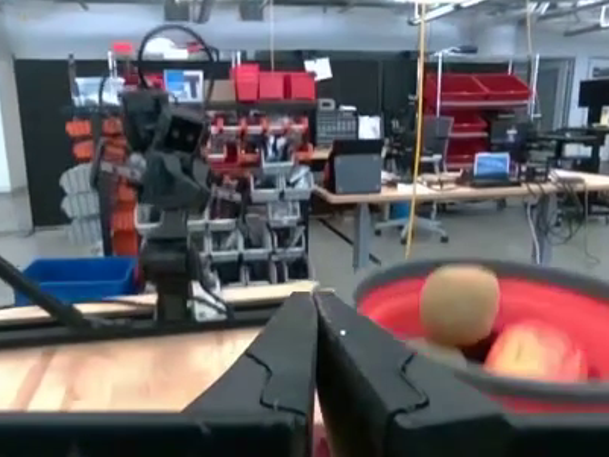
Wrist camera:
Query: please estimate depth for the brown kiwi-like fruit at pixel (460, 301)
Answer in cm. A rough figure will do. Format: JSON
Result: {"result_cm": 32}
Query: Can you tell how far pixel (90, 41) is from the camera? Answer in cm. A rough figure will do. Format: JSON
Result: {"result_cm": 499}
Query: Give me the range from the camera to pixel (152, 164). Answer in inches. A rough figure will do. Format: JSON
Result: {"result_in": 20}
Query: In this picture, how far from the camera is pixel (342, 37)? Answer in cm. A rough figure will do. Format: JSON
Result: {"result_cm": 527}
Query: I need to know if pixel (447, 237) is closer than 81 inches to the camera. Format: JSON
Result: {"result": false}
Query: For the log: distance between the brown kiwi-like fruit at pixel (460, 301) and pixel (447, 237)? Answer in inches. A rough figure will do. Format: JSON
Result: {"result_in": 174}
